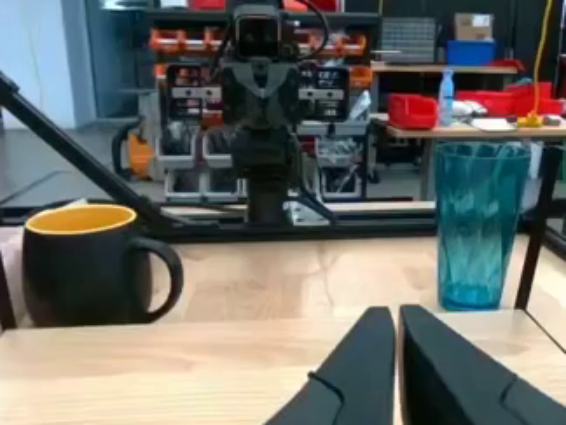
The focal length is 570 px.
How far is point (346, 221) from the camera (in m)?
0.796
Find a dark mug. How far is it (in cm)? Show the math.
Position in the image: (88, 282)
Endpoints: (24, 267), (181, 260)
Apparent size = sqrt((181 - 24)^2 + (267 - 260)^2) = 157 px
Physical size ≈ 12.2 cm
Depth = focal length * physical size / apparent size = 570 * 12.2 / 157 = 44.3 cm
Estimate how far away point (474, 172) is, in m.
0.516
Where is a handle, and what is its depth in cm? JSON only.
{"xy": [147, 245], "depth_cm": 46.9}
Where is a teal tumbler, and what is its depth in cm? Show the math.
Position in the image: (481, 168)
Endpoints: (437, 225), (516, 225)
Apparent size = 516 - 437 = 79 px
Physical size ≈ 7.3 cm
Depth = focal length * physical size / apparent size = 570 * 7.3 / 79 = 52.7 cm
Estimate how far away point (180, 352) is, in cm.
39.3
